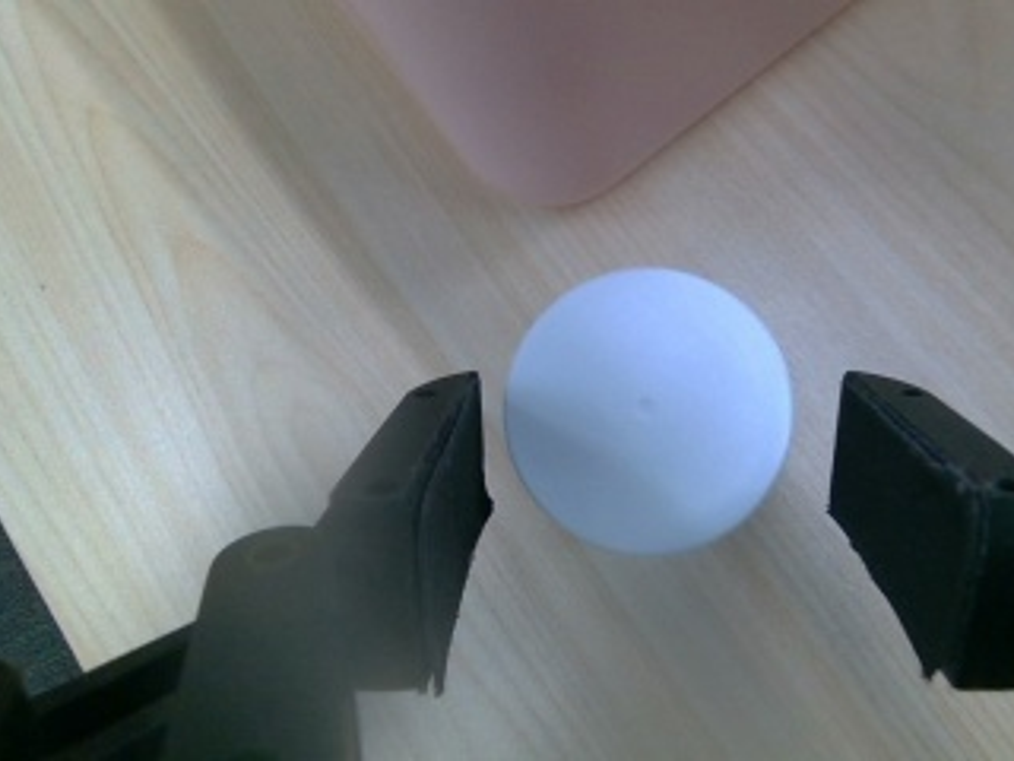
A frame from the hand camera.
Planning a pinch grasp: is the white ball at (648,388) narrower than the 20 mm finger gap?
no

